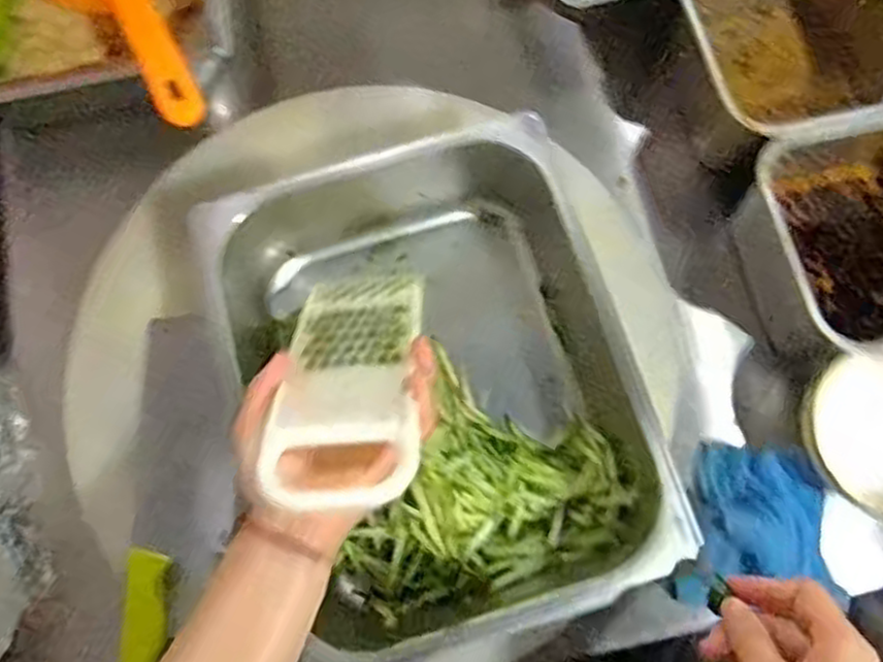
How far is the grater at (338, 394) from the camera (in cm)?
50.3
